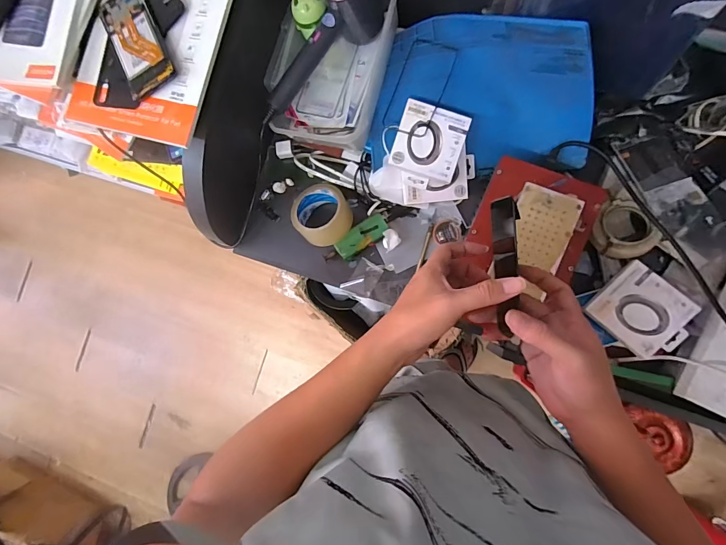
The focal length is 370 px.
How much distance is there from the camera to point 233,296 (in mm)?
1479

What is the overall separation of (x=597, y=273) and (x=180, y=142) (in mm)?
662

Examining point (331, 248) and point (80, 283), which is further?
point (80, 283)

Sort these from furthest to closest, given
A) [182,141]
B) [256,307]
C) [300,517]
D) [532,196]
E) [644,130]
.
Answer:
[256,307] → [644,130] → [532,196] → [182,141] → [300,517]

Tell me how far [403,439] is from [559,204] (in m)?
0.392

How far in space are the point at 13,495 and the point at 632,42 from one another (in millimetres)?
2289

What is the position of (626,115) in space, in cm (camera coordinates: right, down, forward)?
(41.8, -25.1, 61.0)

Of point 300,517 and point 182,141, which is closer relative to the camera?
point 300,517

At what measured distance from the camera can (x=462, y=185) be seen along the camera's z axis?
0.626 metres

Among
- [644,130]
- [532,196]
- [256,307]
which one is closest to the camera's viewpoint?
[532,196]

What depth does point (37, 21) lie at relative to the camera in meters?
0.484

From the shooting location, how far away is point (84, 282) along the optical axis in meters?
1.562

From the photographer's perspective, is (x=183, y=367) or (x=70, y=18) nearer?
(x=70, y=18)

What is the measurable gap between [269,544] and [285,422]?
0.134 m

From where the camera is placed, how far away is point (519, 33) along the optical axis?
0.517m

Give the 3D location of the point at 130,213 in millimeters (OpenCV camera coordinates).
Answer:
(-986, -251, 1518)

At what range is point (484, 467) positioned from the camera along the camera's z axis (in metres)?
0.306

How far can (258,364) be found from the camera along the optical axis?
4.831ft

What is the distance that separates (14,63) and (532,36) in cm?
69.6

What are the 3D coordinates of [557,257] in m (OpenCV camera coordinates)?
(0.261, -0.021, 0.512)

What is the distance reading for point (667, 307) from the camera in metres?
0.557

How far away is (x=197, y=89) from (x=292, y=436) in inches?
17.35

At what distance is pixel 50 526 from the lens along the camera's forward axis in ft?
4.303
